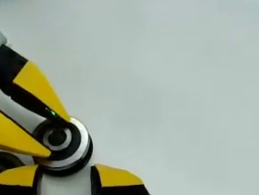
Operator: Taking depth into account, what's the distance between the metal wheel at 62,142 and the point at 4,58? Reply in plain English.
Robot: Roughly 6.8 cm.
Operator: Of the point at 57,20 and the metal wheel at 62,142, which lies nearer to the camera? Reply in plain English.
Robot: I'd say the metal wheel at 62,142.
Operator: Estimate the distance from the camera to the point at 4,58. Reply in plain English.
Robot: Roughly 10.6 cm from the viewpoint.
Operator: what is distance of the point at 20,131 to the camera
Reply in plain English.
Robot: Maybe 9.9 cm.
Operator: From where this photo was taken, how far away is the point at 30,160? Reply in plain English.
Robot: Approximately 12.9 cm.
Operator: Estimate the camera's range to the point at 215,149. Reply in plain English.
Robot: Roughly 14.3 cm from the viewpoint.
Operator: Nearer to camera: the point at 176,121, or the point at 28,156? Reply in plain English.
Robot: The closer one is the point at 28,156.
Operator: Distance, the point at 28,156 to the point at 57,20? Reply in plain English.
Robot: approx 22.0 cm
